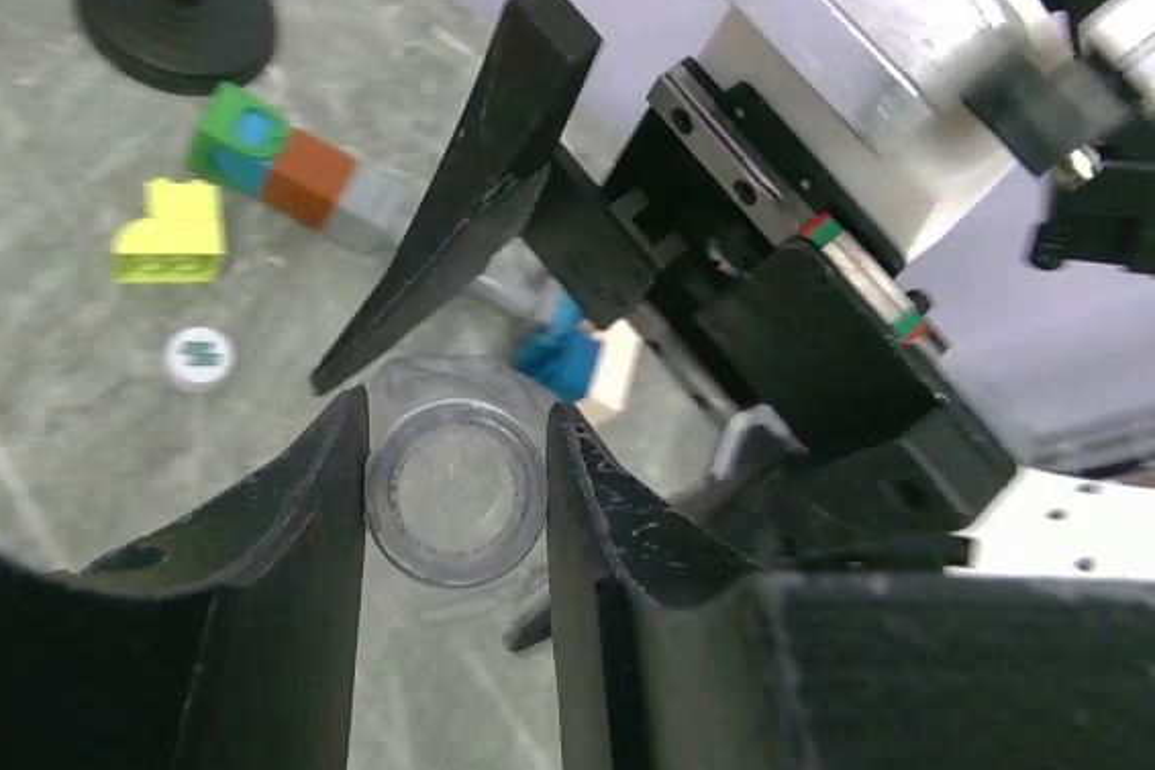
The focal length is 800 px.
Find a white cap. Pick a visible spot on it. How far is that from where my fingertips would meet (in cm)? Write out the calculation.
Where the fingertips would meet: at (467, 416), depth ≈ 14.9 cm
White cap: at (201, 352), depth ≈ 38.0 cm
Forward = object depth - fingertip depth = 38.0 - 14.9 = 23.1 cm
Right of the fingertips ≈ -13.6 cm
Down from the fingertips ≈ -0.3 cm
Straight-line distance = √(forward² + right² + down²) = √(23.1² + (-13.6)² + (-0.3)²) = 26.8 cm
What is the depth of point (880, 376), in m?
0.156
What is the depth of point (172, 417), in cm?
36.8
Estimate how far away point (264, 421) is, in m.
0.386
